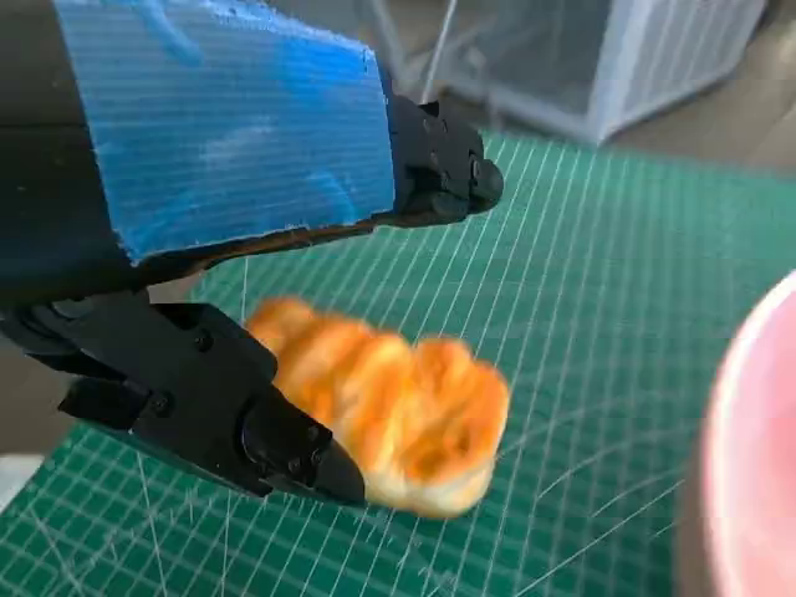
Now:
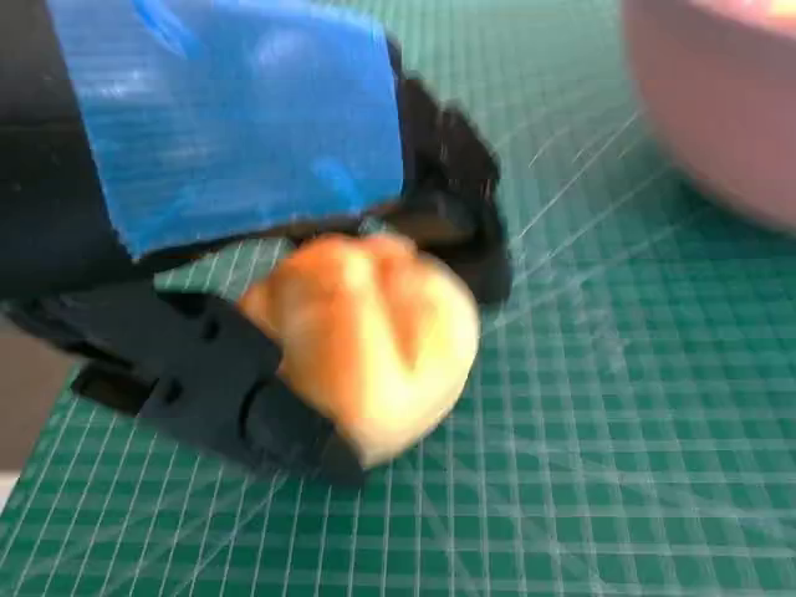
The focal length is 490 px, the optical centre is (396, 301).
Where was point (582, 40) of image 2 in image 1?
[680, 314]
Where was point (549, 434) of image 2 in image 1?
out of view
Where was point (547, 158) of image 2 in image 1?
[566, 507]
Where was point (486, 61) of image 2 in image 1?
[552, 305]
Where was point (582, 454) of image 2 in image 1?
out of view
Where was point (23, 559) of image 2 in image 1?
out of view
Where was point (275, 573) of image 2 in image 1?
out of view
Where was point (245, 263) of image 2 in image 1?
[178, 509]
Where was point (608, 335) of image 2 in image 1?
out of view
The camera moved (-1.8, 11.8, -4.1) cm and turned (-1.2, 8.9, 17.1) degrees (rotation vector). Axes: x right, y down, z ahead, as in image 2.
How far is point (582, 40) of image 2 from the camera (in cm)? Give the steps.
Same point in image 1: (680, 314)
Lens distortion: small
Without the rotation = (680, 314) rotated by (1.2, -8.9, -17.1) degrees = (578, 236)
Disparity in y = 236 - 40 = 196 px
Pixels from centre = 236 - 301 = -65 px
Depth = (focal length * move down - pixels from centre * move ahead) / disparity = (490 * 11.8 - (-65) * (-4.1)) / 196 = (5782 - 266.5) / 196 = 5515.5 / 196 = 28.1 cm
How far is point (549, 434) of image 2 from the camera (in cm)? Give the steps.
Same point in image 1: out of view, so can't triangulate
Estimated depth: about 15.2 cm
